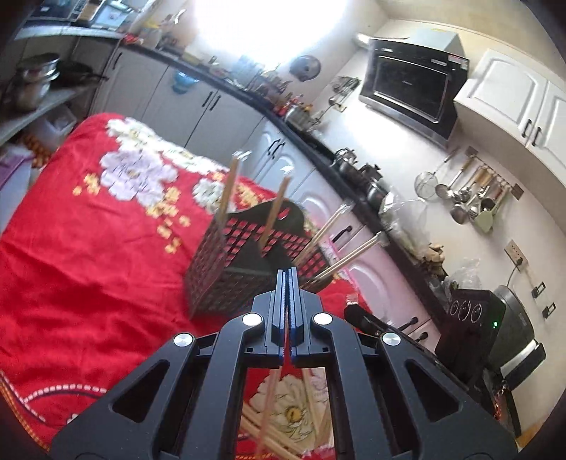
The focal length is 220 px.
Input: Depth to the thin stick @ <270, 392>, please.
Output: About 214 millimeters
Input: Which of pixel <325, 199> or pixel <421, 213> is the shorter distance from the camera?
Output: Pixel <421, 213>
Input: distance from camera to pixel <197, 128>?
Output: About 1384 millimeters
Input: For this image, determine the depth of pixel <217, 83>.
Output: About 1209 millimeters
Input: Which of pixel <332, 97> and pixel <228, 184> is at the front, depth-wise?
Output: Pixel <228, 184>
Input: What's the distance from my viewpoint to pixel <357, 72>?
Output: About 1680 millimeters
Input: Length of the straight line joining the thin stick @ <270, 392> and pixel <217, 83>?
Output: About 1597 millimeters
